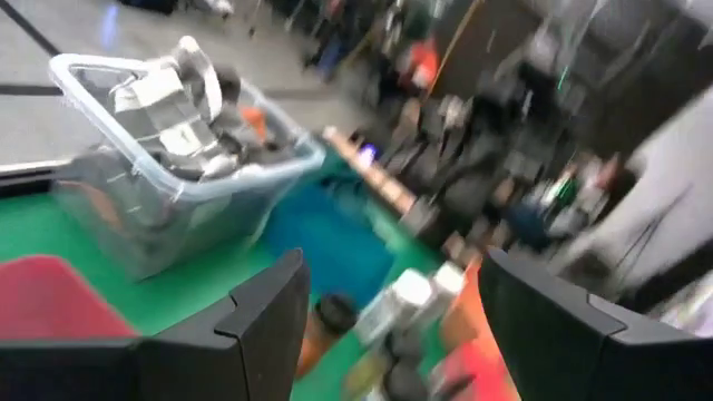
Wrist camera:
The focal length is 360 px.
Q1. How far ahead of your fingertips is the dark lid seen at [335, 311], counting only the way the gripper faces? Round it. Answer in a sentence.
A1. Moving straight along its axis, the tool tip reaches the level of the dark lid seen at [335, 311] after 8 in.

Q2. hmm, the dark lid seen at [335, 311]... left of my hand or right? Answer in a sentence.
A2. The lateral correction needed for the dark lid seen at [335, 311] is to the left.

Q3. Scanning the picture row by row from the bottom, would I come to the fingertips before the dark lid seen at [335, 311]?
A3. No.

